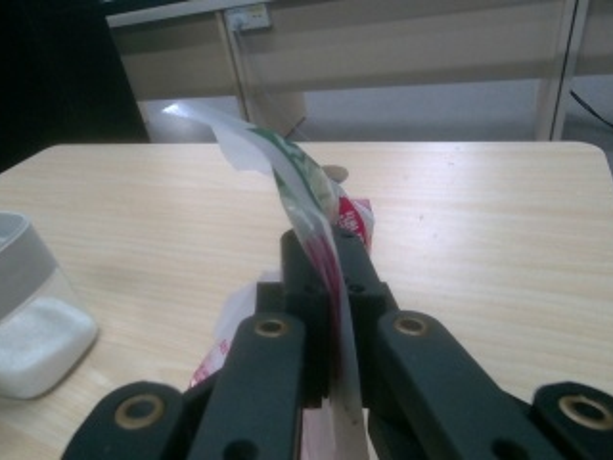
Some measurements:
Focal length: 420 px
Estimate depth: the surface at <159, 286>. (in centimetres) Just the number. 34.0
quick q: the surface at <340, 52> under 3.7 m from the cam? Yes
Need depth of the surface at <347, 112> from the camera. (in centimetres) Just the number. 237.0
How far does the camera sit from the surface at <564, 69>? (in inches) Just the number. 53.8
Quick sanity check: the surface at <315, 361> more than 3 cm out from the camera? Yes
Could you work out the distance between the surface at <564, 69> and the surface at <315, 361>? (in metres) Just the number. 1.608
